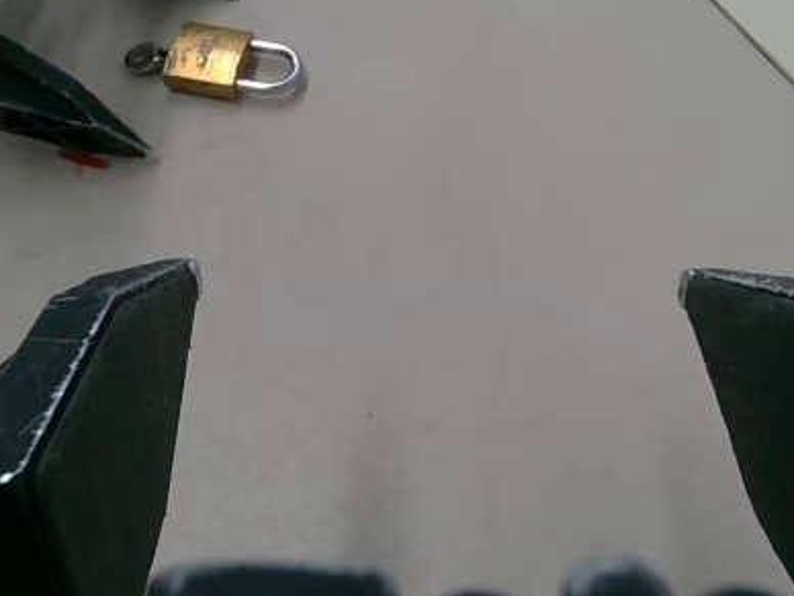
How long would the brass padlock near [209, 62] be if I held it up to a ruler?
=> About 56 mm.
Find the depth of the brass padlock near [209, 62].
=> About 250 mm.
